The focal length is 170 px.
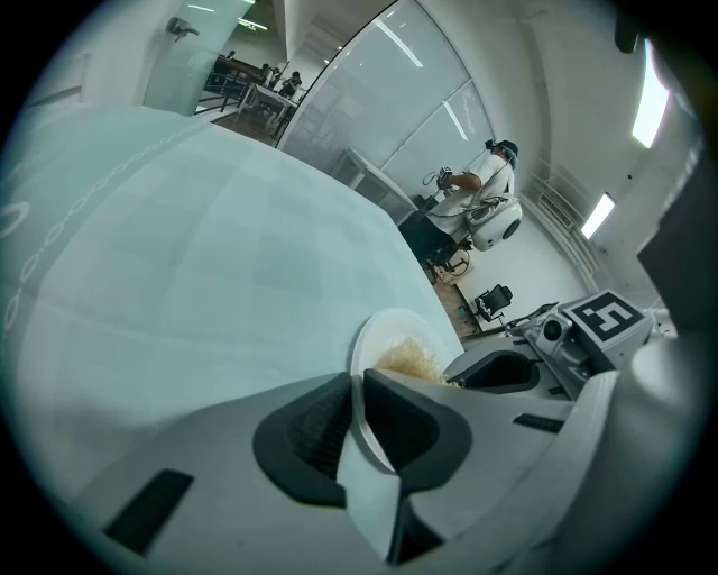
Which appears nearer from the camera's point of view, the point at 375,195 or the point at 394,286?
the point at 394,286

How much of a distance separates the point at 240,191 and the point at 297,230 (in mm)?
72

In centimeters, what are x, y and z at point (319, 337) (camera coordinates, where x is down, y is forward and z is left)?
(3.7, 11.6, 2.7)

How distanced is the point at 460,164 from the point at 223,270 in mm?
2807

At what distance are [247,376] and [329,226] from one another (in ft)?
0.599

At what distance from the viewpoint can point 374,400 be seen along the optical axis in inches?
3.31

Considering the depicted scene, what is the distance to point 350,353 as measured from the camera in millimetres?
128

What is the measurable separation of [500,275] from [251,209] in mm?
4751

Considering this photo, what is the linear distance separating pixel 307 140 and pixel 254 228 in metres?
1.726

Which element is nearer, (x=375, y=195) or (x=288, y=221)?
(x=288, y=221)

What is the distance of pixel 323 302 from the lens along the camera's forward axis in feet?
0.447

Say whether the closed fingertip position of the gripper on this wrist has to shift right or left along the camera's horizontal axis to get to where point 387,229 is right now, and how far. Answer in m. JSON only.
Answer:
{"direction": "right", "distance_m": 0.060}

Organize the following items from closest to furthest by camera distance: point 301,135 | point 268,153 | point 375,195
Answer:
point 268,153 < point 301,135 < point 375,195

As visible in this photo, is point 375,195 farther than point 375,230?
Yes

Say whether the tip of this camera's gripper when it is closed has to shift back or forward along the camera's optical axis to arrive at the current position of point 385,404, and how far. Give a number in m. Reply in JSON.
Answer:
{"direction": "back", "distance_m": 0.035}

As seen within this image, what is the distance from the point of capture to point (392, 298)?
212mm

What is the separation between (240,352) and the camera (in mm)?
78

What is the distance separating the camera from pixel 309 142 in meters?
1.250

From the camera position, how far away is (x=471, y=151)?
1648 mm

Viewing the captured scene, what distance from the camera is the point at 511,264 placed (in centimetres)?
316.6

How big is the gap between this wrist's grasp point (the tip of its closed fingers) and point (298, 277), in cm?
8.4

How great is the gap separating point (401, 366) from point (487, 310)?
414.6 centimetres

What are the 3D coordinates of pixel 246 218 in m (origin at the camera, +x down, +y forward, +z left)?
(-0.058, 0.126, 0.095)

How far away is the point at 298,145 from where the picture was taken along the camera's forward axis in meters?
1.246

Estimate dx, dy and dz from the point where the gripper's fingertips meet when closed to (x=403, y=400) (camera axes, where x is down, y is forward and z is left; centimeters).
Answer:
(-0.3, -4.6, -1.2)

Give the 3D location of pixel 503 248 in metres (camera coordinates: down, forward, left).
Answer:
(-0.875, 3.263, -3.488)

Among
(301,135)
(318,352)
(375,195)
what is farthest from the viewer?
(375,195)
